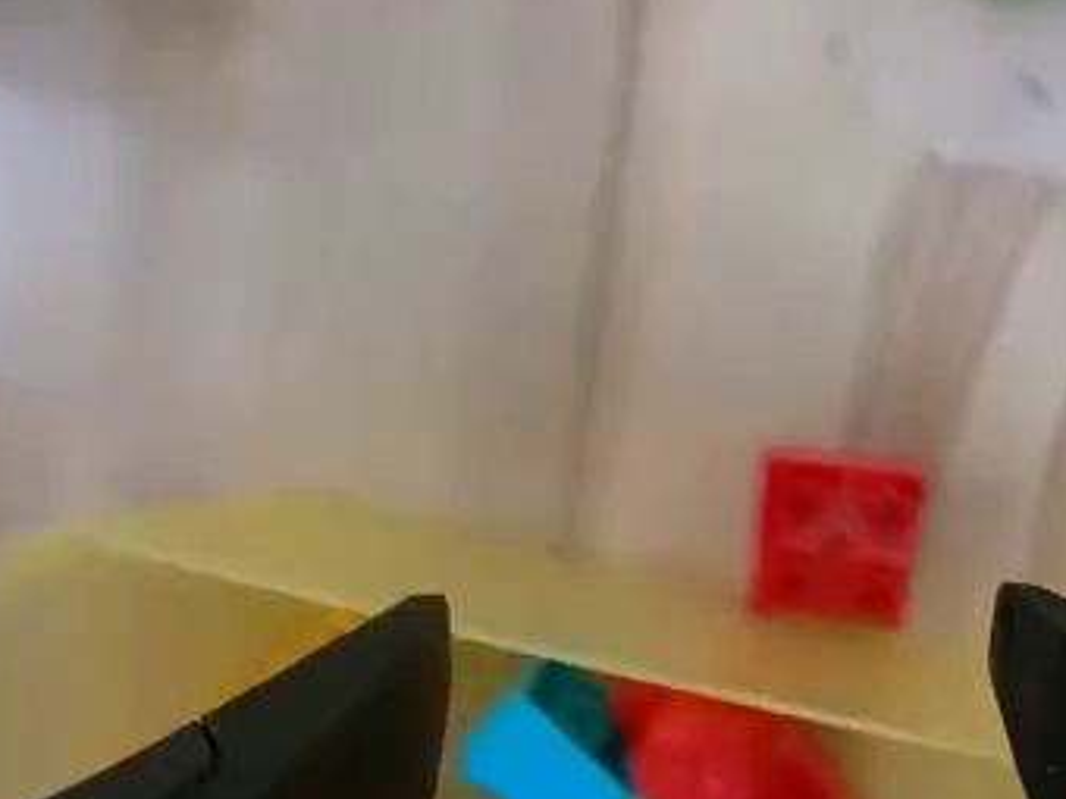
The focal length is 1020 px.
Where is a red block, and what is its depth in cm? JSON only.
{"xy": [838, 537], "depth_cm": 20.7}
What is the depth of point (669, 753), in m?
0.193
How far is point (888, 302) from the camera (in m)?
0.207
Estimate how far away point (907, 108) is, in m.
0.200
